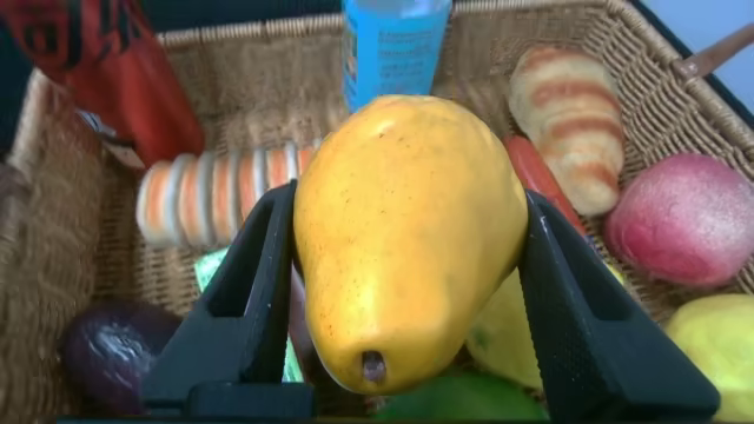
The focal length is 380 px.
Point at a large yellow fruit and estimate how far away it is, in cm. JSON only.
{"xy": [405, 236], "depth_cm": 8.5}
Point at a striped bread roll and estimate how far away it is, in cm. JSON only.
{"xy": [570, 112], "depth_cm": 23.5}
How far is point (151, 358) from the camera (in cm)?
16.7
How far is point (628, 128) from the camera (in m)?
0.289
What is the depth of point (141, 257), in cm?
23.5
